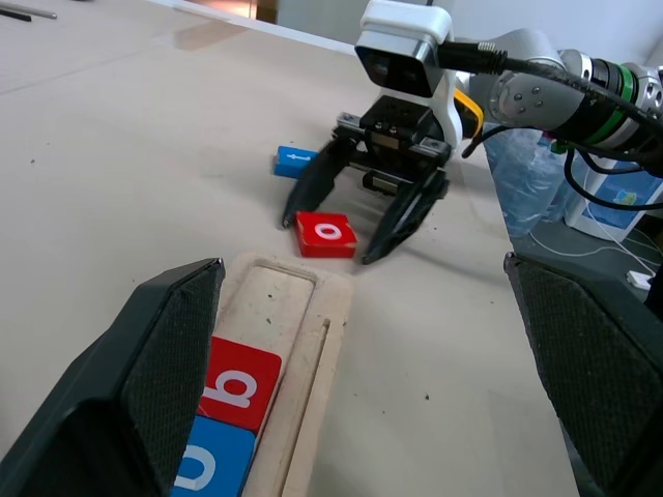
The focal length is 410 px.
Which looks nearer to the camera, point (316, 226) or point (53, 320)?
point (53, 320)

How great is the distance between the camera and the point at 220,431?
12.4 centimetres

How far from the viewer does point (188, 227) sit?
21.9 cm

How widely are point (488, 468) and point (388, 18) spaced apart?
203 mm

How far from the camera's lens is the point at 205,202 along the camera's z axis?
0.788ft

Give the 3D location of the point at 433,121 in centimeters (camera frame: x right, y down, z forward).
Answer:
(6.1, -7.7, 24.7)

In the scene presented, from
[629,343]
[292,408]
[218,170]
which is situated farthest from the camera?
[218,170]

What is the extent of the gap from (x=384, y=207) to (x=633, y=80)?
204 mm

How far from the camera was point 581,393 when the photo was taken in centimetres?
7.2

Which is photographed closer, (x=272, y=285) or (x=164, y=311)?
(x=164, y=311)

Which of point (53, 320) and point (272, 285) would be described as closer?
point (53, 320)

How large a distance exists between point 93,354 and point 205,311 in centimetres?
2.7

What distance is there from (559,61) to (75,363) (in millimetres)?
322

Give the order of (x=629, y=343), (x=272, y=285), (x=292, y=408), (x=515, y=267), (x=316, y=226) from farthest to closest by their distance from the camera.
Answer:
(x=316, y=226) → (x=272, y=285) → (x=292, y=408) → (x=515, y=267) → (x=629, y=343)

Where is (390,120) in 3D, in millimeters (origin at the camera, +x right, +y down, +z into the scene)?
(34, -76, 242)

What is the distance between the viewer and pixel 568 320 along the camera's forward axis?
0.076 metres

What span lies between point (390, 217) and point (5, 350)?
0.584 feet

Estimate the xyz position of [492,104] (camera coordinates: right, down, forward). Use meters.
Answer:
(0.112, -0.102, 0.287)

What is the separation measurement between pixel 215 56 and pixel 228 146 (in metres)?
0.246

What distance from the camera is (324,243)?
0.218 meters

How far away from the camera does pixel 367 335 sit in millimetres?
184

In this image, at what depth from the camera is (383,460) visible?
140 mm

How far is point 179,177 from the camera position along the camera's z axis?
0.837ft
